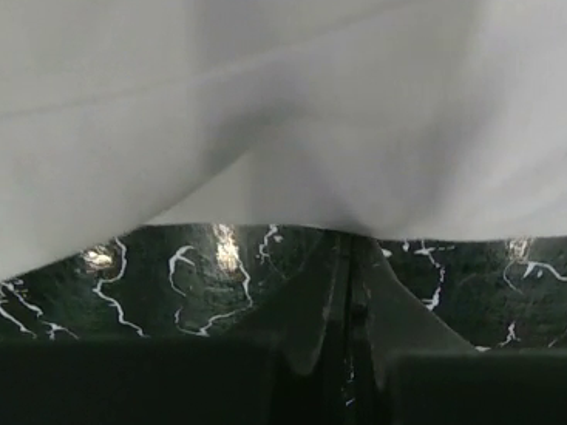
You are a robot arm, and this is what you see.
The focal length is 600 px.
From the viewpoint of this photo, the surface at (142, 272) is 19 cm away.
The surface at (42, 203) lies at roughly 14 cm from the camera.
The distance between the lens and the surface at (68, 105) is 12 cm.
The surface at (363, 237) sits 14 cm from the camera.
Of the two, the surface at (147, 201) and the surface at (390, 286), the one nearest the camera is the surface at (390, 286).
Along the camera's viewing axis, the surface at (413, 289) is 10 cm out.
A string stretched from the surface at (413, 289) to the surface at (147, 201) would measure 7 cm.
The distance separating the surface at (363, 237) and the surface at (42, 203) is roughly 7 cm.
